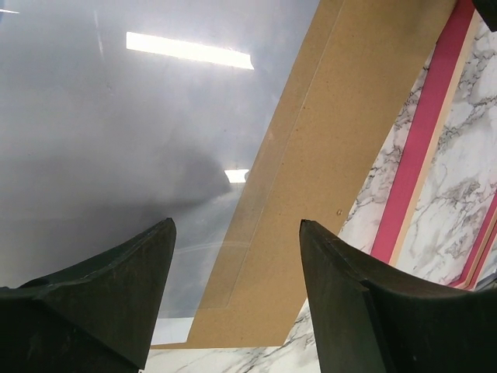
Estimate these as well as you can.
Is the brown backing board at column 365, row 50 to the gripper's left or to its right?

right

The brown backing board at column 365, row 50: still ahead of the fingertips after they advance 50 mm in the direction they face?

yes

